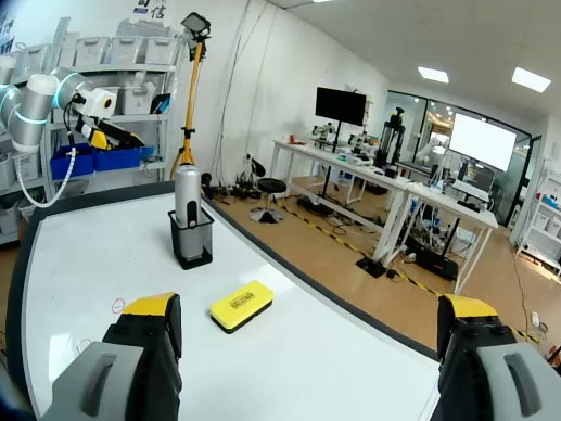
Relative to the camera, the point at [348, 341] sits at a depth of 0.32 meters.
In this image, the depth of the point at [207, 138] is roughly 2.54 meters.
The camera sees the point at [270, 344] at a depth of 0.30 meters.
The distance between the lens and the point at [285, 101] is 3.07 meters.
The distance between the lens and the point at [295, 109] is 3.26 meters.
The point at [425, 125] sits 4.60 meters from the camera.
